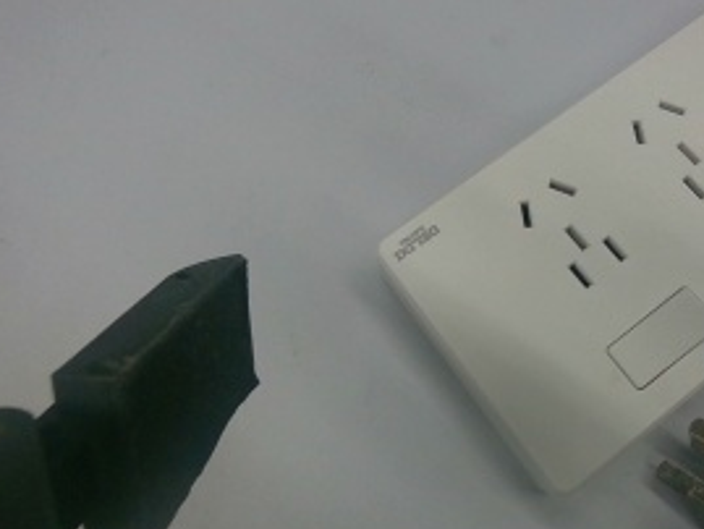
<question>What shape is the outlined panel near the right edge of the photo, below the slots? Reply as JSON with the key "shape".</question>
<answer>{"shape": "rectangle"}</answer>
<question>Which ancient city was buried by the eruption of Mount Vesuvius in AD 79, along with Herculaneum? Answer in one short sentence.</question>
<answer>The city was Pompeii.</answer>
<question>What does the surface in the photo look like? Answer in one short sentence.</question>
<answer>It is a plain, smooth, pale grey surface.</answer>
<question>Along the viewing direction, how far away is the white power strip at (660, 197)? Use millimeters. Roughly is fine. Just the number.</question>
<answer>152</answer>
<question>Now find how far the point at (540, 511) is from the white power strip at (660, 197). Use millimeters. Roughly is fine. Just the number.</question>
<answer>97</answer>
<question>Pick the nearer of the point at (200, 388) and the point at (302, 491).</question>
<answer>point at (200, 388)</answer>
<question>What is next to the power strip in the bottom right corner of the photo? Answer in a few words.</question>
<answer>Brownish, rod-like metal pieces</answer>
